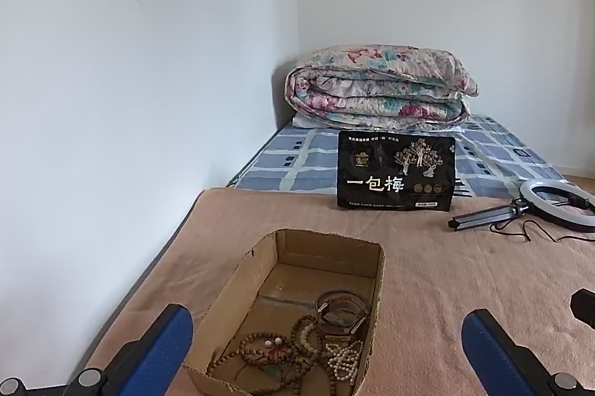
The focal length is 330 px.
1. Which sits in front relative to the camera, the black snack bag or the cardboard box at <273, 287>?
The cardboard box
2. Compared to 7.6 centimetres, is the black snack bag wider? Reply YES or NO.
YES
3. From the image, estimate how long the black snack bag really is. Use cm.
23.6 centimetres
